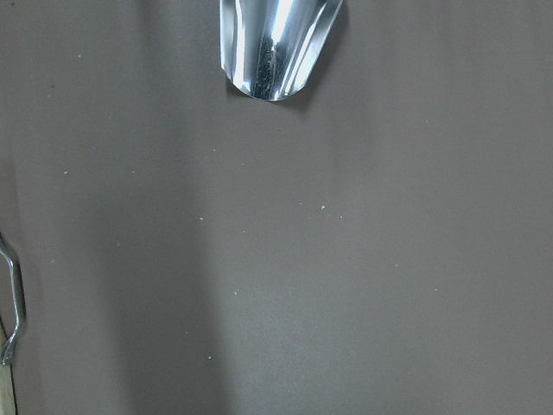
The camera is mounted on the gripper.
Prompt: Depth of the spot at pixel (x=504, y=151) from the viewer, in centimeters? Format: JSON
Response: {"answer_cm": 33.8}

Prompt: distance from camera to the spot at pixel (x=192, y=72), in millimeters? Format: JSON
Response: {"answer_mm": 330}

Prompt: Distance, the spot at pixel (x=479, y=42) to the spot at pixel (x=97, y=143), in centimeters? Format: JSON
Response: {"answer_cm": 32.9}

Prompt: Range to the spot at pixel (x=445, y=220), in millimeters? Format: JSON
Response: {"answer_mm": 340}

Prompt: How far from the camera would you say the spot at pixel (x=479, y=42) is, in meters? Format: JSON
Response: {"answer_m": 0.333}

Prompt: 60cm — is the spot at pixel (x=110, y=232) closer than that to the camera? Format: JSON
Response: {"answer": true}

